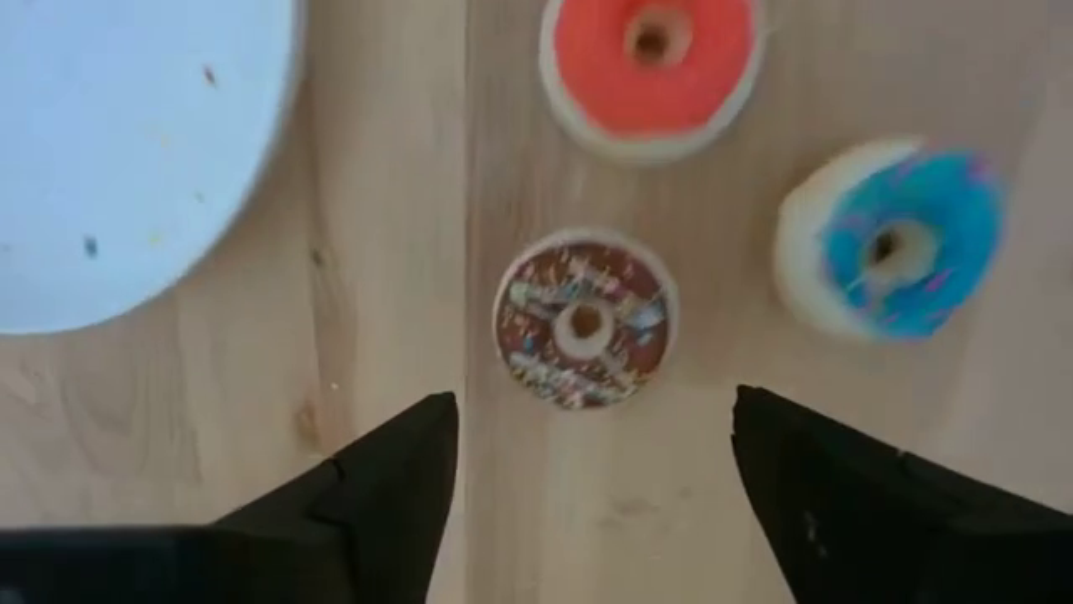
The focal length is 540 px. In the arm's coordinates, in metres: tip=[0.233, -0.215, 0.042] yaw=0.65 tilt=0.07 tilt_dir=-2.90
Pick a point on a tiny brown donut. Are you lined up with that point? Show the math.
Tiny brown donut: at (587, 299)
Spot straight below the gripper: (588, 323)
Offset right in the image: about -0.001 m
Offset up in the image: about 0.007 m
Image right, in the arm's axes = (cos(yaw), sin(yaw)) = (cos(0.65), sin(0.65)) = (0.796, 0.605)
Image up, in the arm's axes = (-sin(yaw), cos(yaw)) = (-0.605, 0.796)
Move = offset right * image right + offset up * image up = -0.001 * (0.796, 0.605) + 0.007 * (-0.605, 0.796) = (-0.005, 0.005) m
New position = tip + move = (0.233, -0.215) + (-0.005, 0.005) = (0.228, -0.210) m
Distance to move = sqrt((-0.005)^2 + 0.005^2) = 0.007 m
Lined up (within 0.02 m)? 0.007 < 0.02, so yes
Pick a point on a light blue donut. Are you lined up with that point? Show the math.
Light blue donut: at (936, 192)
Spot straight below the gripper: (588, 323)
Offset right in the image: about 0.078 m
Offset up in the image: about 0.038 m
Image right, in the arm's axes = (cos(yaw), sin(yaw)) = (cos(0.65), sin(0.65)) = (0.796, 0.605)
Image up, in the arm's axes = (-sin(yaw), cos(yaw)) = (-0.605, 0.796)
Move = offset right * image right + offset up * image up = 0.078 * (0.796, 0.605) + 0.038 * (-0.605, 0.796) = (0.039, 0.077) m
New position = tip + move = (0.233, -0.215) + (0.039, 0.077) = (0.272, -0.138) m
Distance to move = sqrt(0.039^2 + 0.077^2) = 0.086 m
Lined up (within 0.02 m)? 0.086 >= 0.02, so no
